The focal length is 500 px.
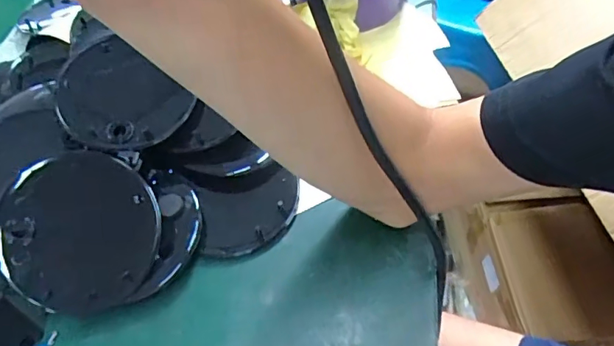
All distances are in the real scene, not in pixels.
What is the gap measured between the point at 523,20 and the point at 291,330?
0.627 meters

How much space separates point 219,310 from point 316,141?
145 millimetres

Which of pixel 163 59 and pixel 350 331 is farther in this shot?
pixel 350 331

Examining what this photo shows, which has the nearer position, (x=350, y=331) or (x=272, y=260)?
(x=350, y=331)

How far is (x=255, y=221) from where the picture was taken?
1.193 feet

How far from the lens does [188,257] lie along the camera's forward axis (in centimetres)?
34.7

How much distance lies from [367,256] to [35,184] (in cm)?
22.5

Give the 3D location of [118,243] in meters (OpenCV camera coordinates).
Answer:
(-0.126, 0.047, 0.337)

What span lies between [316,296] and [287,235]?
4.9cm

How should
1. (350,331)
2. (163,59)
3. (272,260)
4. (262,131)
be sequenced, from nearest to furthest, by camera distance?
(163,59) < (262,131) < (350,331) < (272,260)

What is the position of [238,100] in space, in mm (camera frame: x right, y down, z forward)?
(-31, -33, 227)

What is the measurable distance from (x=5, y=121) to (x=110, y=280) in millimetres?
145

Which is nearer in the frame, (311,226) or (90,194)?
(90,194)

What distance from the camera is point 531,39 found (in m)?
0.732

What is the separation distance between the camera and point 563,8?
718 millimetres

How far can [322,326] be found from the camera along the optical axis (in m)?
0.321

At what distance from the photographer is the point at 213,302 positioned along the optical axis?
33.3 cm

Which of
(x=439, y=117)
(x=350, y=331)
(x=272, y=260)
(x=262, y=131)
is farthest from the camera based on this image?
(x=272, y=260)

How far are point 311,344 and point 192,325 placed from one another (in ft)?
0.256

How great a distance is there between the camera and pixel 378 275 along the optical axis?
0.342 metres

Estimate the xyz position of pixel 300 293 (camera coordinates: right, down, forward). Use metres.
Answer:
(-0.005, 0.081, 0.337)

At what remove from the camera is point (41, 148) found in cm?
37.6

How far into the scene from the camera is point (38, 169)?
32.3 cm
